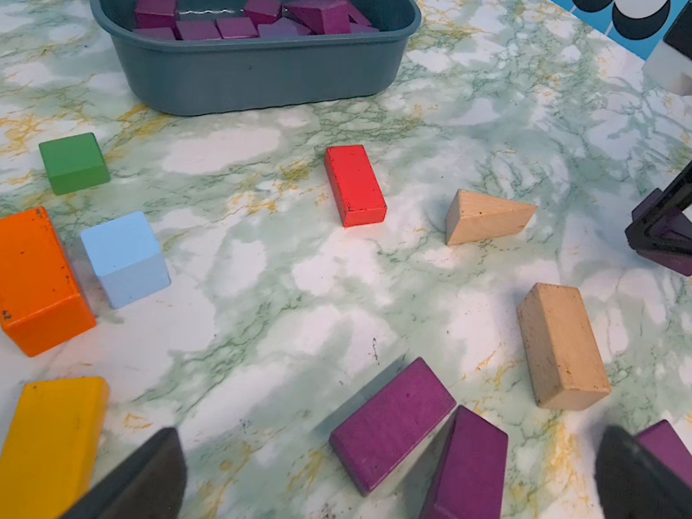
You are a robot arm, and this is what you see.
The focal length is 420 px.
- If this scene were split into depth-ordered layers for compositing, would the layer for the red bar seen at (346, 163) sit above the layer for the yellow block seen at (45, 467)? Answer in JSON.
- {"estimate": "no"}
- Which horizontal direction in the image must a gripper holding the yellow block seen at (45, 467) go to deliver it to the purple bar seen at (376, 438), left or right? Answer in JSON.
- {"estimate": "right"}
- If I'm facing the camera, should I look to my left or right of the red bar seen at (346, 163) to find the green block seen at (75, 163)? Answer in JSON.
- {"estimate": "right"}
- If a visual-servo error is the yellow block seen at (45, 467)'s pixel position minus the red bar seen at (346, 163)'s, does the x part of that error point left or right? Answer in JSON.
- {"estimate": "left"}
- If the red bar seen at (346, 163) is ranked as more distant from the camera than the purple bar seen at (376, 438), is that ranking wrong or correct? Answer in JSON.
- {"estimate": "correct"}
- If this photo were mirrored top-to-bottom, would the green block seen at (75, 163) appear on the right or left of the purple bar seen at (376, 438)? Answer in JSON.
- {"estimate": "left"}
